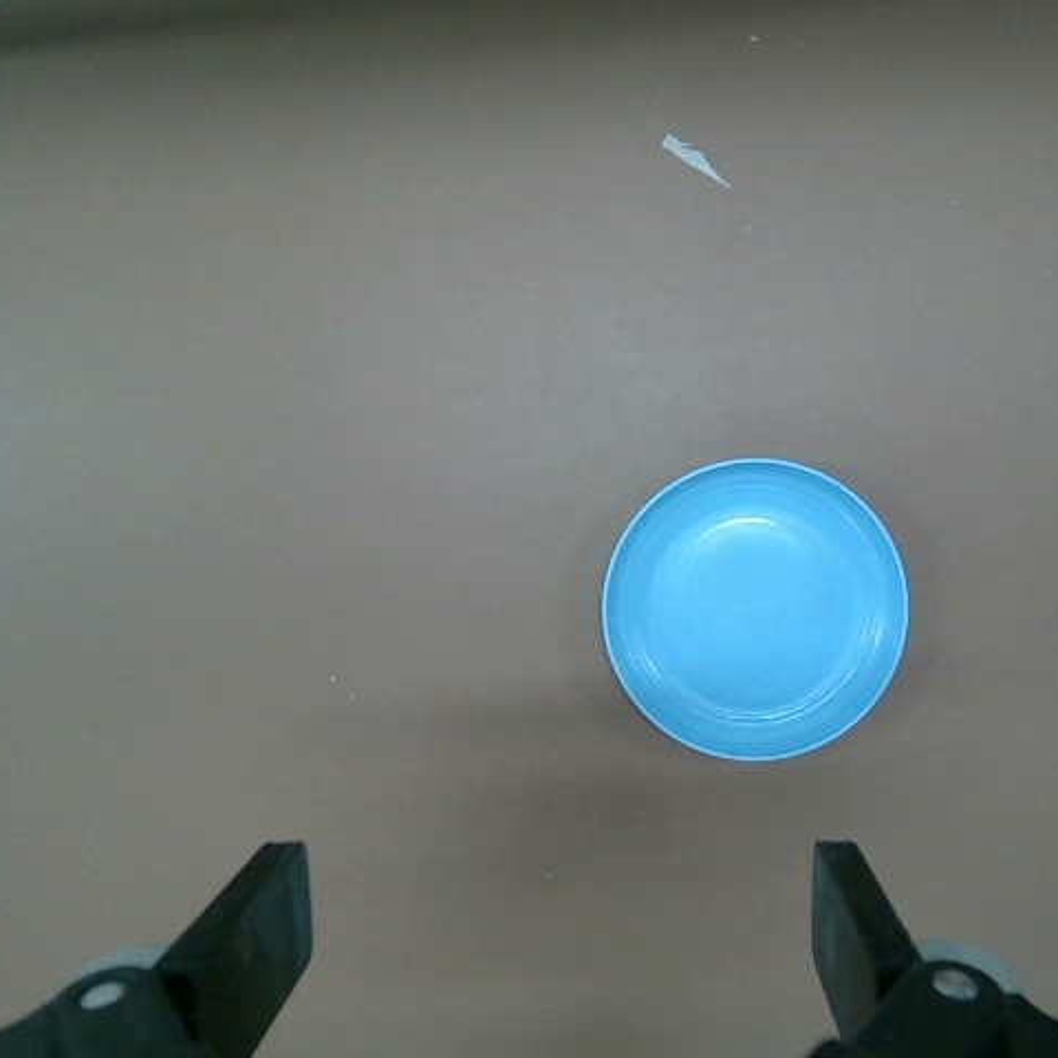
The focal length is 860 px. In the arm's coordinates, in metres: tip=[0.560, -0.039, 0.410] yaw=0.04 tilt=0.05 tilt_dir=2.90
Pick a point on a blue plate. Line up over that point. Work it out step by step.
Blue plate: at (754, 609)
Spot straight below the gripper: (633, 588)
Gap right in the picture ≈ 0.080 m
Gap up in the picture ≈ -0.016 m
Picture right, in the arm's axes = (cos(yaw), sin(yaw)) = (cos(0.04), sin(0.04)) = (0.999, 0.040)
Picture up, in the arm's axes = (-sin(yaw), cos(yaw)) = (-0.040, 0.999)
Move = gap right × picture right + gap up × picture up = 0.080 × (0.999, 0.040) + (-0.016) × (-0.040, 0.999) = (0.081, -0.013) m
New position = tip + move = (0.560, -0.039) + (0.081, -0.013) = (0.641, -0.052) m
Distance to move = √(0.081² + (-0.013)²) = 0.082 m
Already lined up (within 0.02 m)? 0.082 ≥ 0.02, so no
